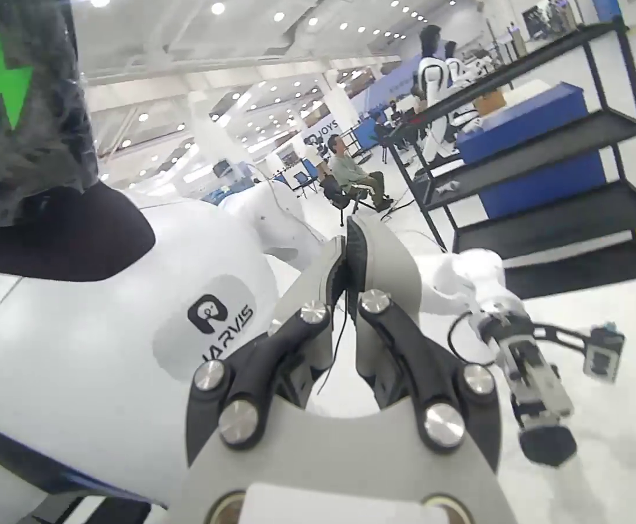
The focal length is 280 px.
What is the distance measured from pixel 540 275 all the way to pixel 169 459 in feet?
5.118

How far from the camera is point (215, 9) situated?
3.852m

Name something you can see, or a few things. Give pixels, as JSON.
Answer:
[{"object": "zip tie", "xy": [338, 342]}]

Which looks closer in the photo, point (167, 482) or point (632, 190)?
point (167, 482)

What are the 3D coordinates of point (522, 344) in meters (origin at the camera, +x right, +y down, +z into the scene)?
(0.243, 0.098, 0.313)

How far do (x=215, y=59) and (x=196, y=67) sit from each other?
0.403 meters

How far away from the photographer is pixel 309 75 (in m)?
5.568

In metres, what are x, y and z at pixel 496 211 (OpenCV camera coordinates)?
(1.015, -0.278, 1.453)

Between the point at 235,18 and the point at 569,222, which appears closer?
the point at 569,222

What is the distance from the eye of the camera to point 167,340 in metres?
0.237

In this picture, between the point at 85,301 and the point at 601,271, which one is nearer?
the point at 85,301

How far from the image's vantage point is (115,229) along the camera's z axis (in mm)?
261

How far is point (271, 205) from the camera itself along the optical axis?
44.5 cm

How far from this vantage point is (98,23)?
3.086 m

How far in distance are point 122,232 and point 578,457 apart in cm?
64.2

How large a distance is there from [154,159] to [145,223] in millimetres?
6197

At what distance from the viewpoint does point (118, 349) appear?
223 millimetres

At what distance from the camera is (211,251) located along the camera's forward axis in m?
0.303
